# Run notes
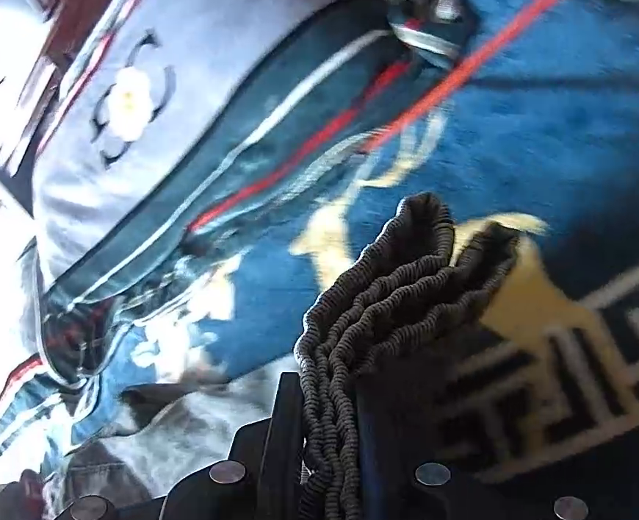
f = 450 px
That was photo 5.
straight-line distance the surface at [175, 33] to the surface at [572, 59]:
36 cm.
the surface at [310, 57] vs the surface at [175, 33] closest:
The surface at [310, 57].
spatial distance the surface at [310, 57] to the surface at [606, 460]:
32 cm.
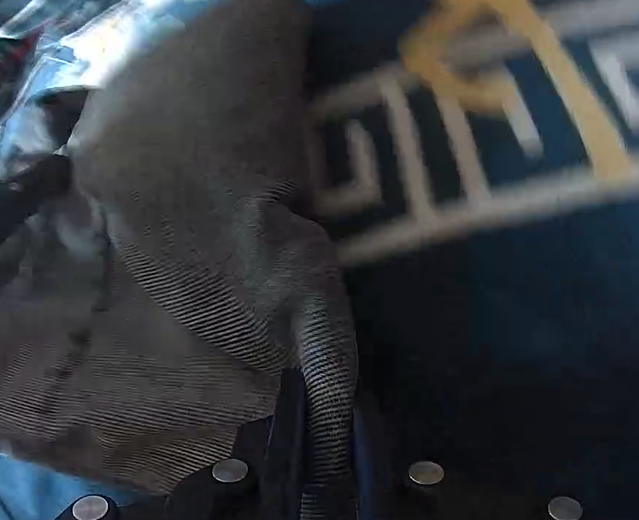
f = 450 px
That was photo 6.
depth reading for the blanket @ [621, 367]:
8 cm.
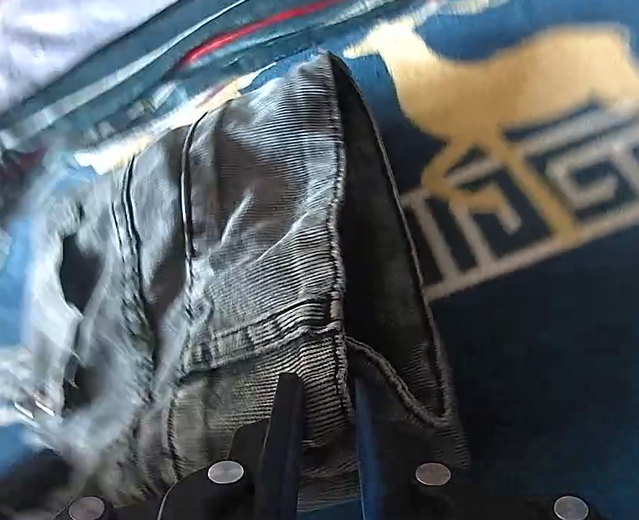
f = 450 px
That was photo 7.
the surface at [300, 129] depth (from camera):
18 cm.
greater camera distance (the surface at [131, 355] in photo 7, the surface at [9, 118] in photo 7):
The surface at [9, 118] in photo 7.
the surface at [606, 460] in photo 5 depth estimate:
14 cm.
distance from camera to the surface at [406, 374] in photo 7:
15 cm.
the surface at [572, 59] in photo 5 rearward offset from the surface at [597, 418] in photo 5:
6 cm.
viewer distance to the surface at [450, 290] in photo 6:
11 cm.
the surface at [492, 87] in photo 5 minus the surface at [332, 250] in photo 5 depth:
-6 cm.
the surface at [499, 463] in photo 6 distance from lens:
9 cm.
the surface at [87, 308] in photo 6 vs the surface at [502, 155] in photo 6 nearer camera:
The surface at [502, 155] in photo 6.
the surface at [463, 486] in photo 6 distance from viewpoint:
7 cm.
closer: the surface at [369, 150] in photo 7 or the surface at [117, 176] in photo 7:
The surface at [369, 150] in photo 7.
